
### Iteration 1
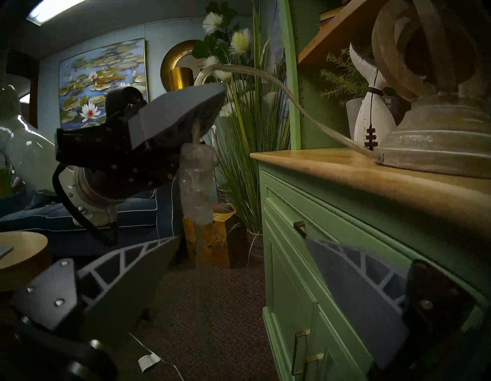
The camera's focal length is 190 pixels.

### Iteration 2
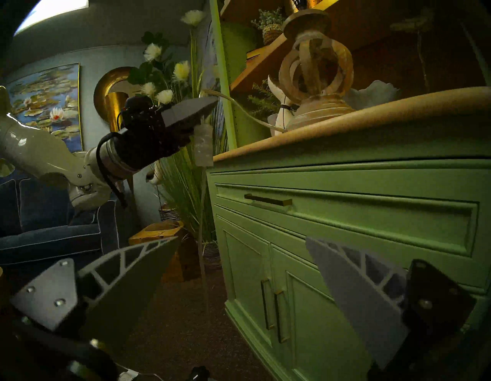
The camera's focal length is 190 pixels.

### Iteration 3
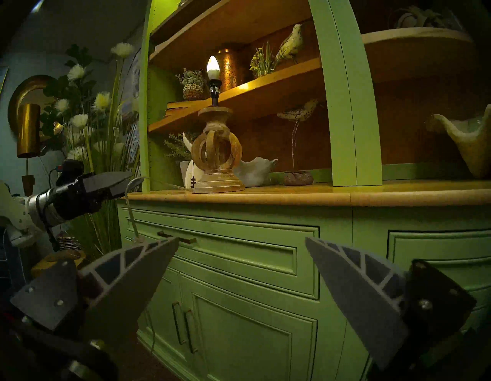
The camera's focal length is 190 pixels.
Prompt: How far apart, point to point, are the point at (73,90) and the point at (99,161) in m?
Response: Approx. 0.996 meters.

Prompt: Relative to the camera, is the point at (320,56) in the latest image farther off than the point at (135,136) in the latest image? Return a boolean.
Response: False

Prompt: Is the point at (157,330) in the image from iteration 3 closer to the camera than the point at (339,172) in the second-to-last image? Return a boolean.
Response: False

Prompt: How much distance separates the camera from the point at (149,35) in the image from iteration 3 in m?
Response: Approx. 0.854 meters.

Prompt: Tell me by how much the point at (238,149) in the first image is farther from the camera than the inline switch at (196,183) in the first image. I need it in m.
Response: Approx. 1.045 meters.

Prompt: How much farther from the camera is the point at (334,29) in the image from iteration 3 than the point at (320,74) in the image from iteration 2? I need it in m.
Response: 0.061 meters.

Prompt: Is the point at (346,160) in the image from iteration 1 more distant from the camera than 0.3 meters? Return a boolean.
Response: False

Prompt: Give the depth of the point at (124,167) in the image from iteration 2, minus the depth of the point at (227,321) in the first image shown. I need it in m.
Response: -0.565 meters.

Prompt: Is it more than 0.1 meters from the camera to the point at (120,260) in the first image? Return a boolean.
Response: False

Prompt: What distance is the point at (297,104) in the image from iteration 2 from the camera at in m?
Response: Approx. 0.353 meters.

